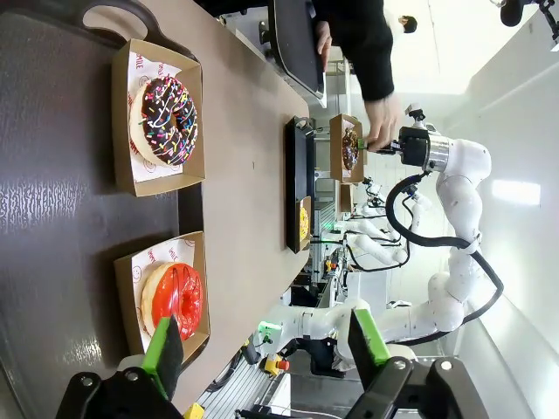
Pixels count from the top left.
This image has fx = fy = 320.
point <473, 35> depth from viewpoint (m): 3.12
farther object (point <524, 62> | point <141, 77>): point <524, 62>
distance from camera to point <484, 353> (m): 2.47
closest between point <294, 257> and point <357, 160>: point <357, 160>
straight-line distance point <473, 35> to point <357, 160> (m): 4.13
measured depth of point <493, 30> (m): 2.84
